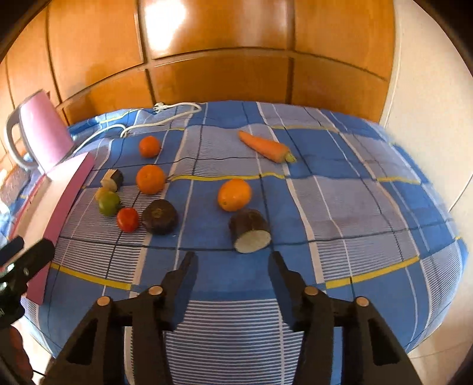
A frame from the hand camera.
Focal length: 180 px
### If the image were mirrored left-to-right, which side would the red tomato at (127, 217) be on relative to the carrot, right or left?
right

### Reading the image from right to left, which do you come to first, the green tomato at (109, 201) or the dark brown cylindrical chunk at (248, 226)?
the dark brown cylindrical chunk

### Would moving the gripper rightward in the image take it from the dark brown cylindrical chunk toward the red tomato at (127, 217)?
no

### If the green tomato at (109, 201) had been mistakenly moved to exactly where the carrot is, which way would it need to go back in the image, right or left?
left

